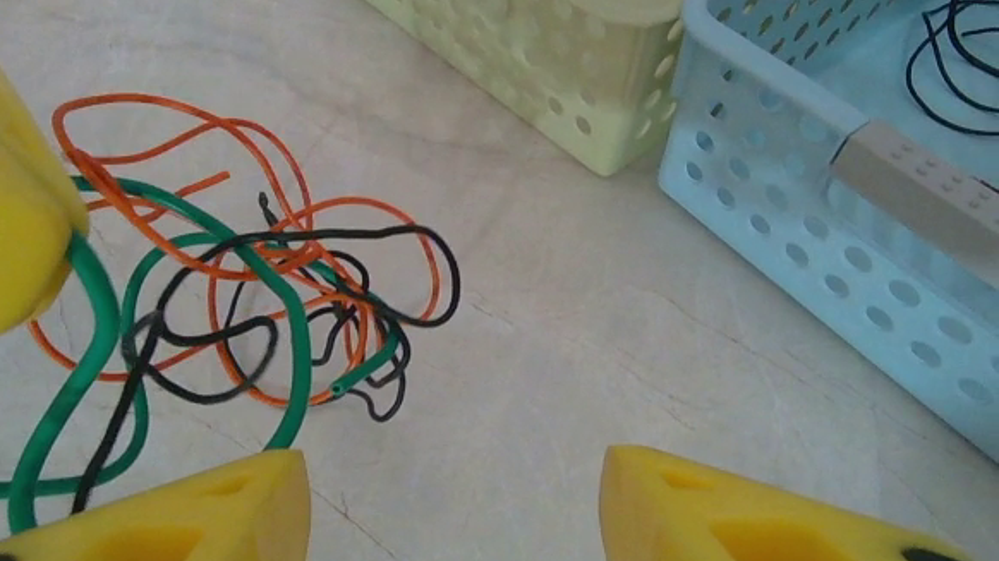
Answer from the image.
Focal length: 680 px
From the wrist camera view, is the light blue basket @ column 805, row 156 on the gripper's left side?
No

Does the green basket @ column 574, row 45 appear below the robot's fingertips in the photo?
No

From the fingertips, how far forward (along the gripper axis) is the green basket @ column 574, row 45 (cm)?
16.5

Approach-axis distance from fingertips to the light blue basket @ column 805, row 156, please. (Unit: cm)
11.0

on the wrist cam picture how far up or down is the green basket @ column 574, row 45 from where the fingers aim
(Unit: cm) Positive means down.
-2.7

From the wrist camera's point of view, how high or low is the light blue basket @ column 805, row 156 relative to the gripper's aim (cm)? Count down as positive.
-0.8

